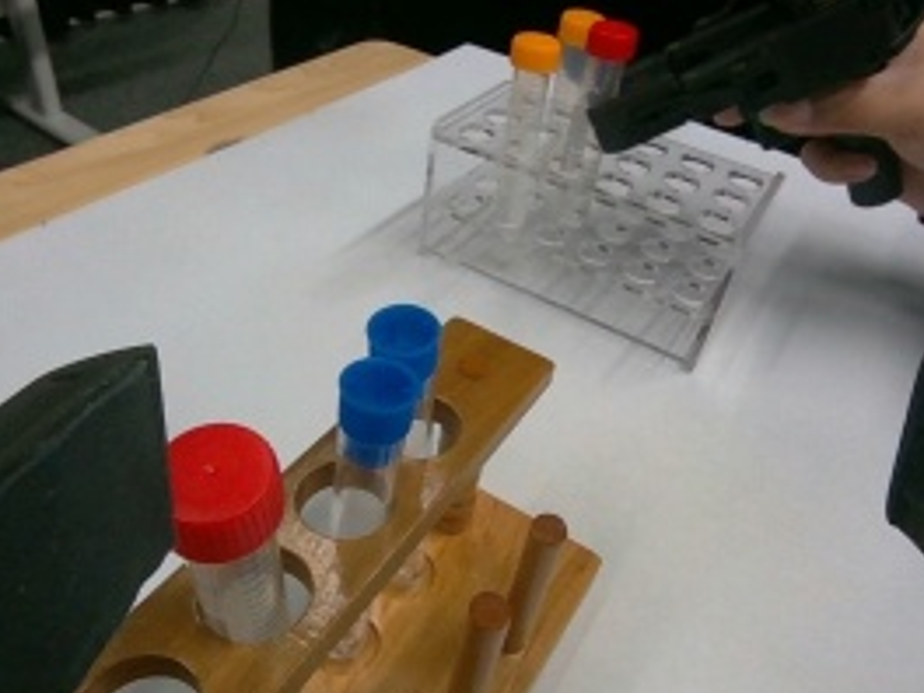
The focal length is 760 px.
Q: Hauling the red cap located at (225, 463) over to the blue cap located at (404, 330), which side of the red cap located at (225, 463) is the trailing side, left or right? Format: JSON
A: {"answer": "left"}
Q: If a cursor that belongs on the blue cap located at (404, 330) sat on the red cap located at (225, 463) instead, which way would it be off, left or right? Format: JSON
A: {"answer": "left"}
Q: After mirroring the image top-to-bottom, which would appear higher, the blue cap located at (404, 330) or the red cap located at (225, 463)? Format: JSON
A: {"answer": "the red cap"}
